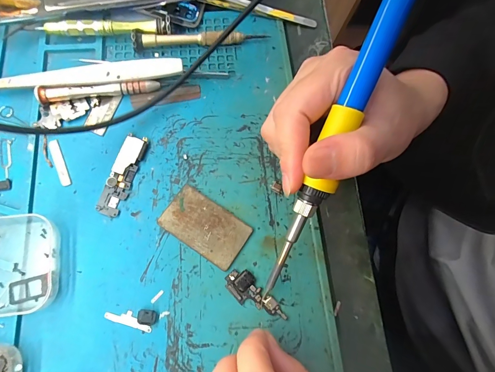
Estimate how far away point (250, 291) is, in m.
0.199
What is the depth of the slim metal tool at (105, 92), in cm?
23.5
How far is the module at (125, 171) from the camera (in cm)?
22.2
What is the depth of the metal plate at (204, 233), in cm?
21.4
